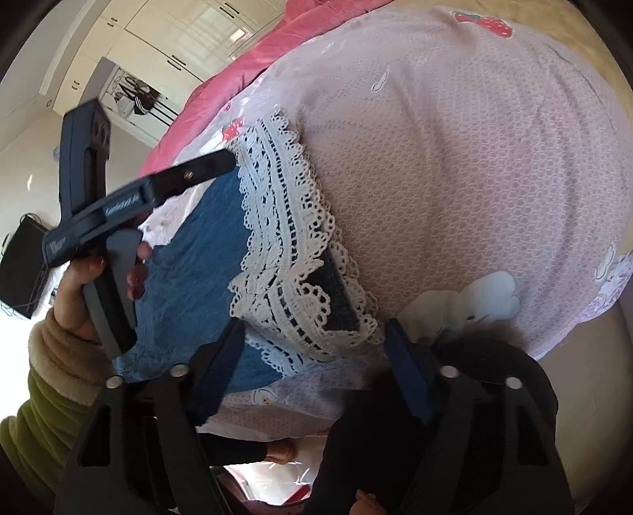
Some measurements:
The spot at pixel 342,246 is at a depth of 11.7 cm.
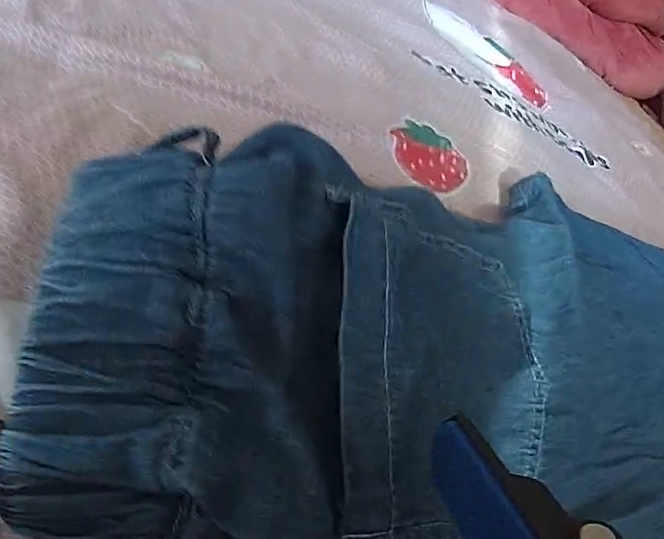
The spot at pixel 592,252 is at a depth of 27.4 cm.
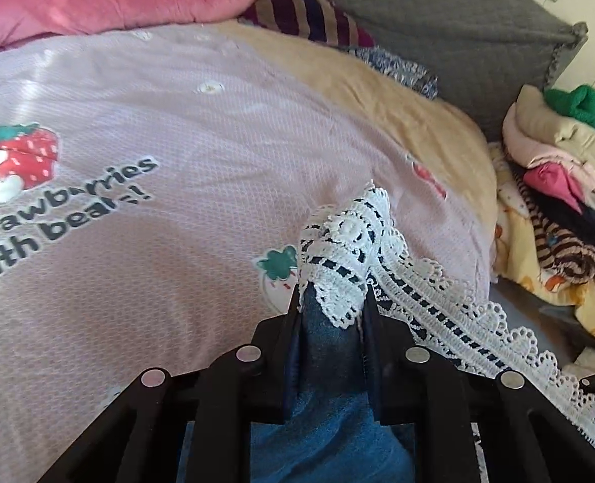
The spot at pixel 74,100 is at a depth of 25.4 cm.
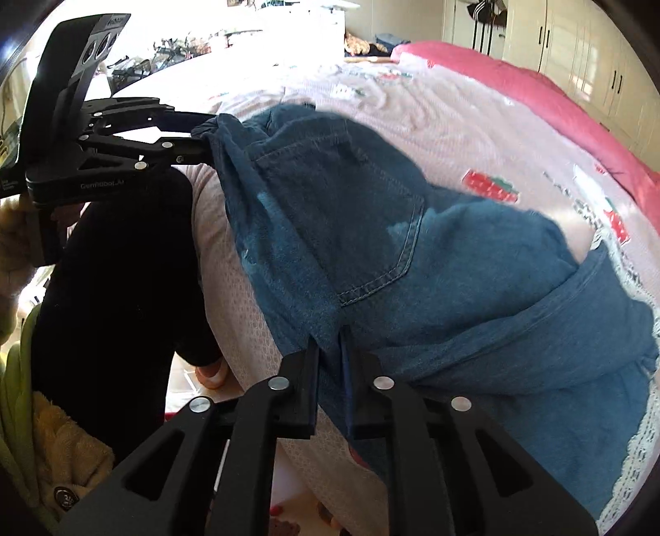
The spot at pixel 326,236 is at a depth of 13.8 cm.
